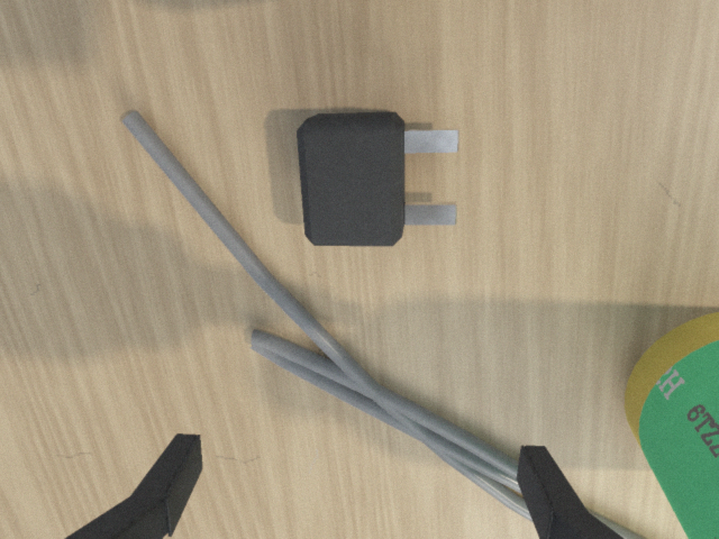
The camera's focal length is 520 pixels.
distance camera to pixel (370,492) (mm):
222
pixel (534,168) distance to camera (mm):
164
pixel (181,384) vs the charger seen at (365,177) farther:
pixel (181,384)
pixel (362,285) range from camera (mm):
187
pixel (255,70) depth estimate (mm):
165
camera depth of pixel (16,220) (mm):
197
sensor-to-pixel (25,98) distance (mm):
178
